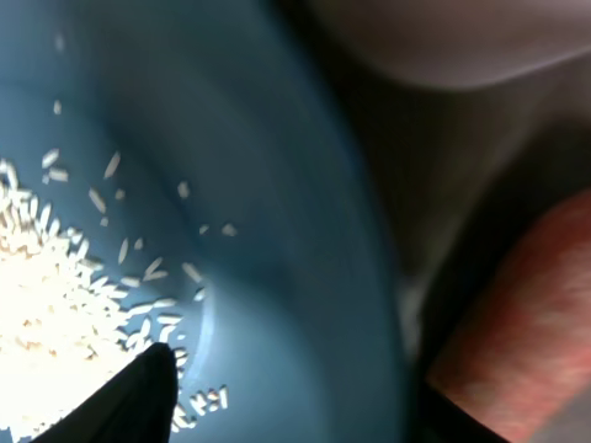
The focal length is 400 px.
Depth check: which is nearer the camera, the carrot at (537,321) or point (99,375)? carrot at (537,321)
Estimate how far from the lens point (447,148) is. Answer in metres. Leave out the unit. 0.10
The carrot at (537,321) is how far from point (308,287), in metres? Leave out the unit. 0.05
